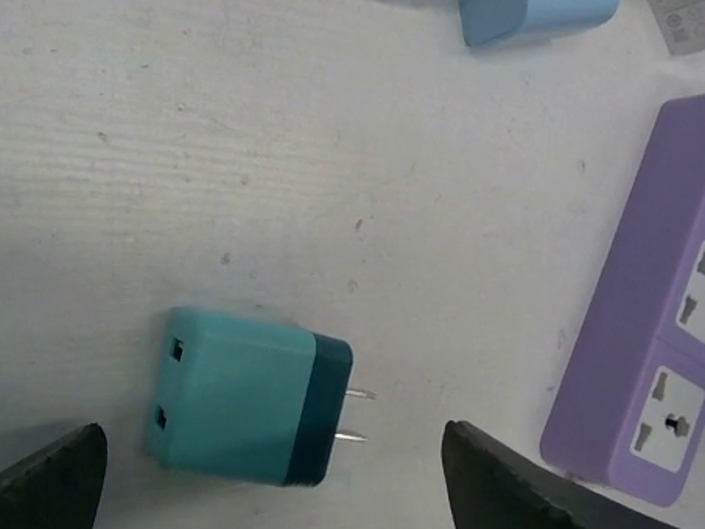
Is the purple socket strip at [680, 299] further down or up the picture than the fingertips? Up.
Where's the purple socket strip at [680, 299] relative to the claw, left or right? Right.
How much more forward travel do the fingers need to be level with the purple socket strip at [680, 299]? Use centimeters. 7.2 cm.
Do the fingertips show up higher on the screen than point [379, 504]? Yes.
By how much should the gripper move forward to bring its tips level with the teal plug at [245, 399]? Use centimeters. 0.6 cm.
